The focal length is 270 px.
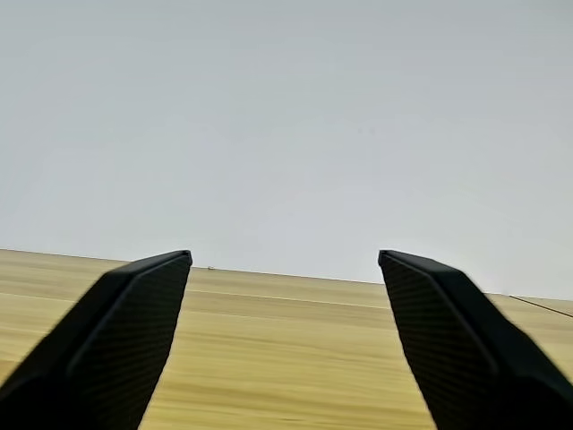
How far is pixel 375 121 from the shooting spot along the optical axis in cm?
66.4

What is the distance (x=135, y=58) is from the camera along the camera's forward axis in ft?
2.173

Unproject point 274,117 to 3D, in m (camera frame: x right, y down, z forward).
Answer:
(-0.030, -0.282, 0.671)

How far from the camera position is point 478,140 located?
0.653 m

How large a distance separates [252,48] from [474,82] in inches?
20.73

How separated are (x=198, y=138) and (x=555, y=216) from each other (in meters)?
0.907

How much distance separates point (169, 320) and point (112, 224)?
2.543 ft

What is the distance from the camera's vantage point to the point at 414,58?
636 millimetres

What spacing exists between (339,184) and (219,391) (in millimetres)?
547

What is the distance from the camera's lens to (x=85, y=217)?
73.0 centimetres

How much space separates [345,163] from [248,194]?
25.8 centimetres

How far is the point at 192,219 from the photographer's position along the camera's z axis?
2.363ft

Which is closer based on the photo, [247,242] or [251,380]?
[251,380]

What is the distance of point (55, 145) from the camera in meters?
0.703

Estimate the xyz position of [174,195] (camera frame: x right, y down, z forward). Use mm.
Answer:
(-294, -95, 711)

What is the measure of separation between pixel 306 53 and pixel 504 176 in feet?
1.837

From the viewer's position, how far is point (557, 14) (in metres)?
0.594

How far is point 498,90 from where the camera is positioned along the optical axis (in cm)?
63.4

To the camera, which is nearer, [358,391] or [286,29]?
[358,391]

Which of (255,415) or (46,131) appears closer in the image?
(255,415)

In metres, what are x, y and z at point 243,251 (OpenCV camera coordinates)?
(-0.115, 0.052, 0.729)
